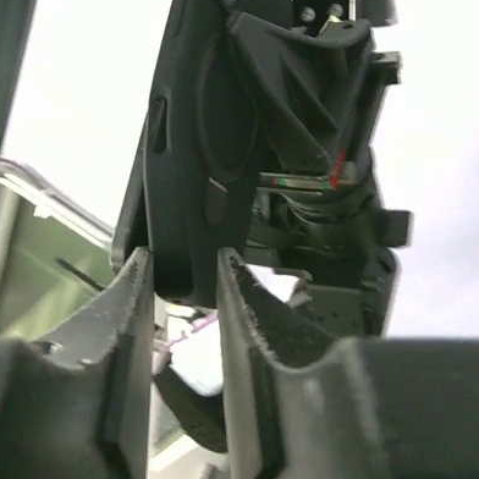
What is the forward (approach-axis) distance from the jaw tips to the phone near <204, 144>?
37 mm.
Estimate how far the phone near <204, 144> sits to the left or right of the gripper tips.
Just about 5 mm right.
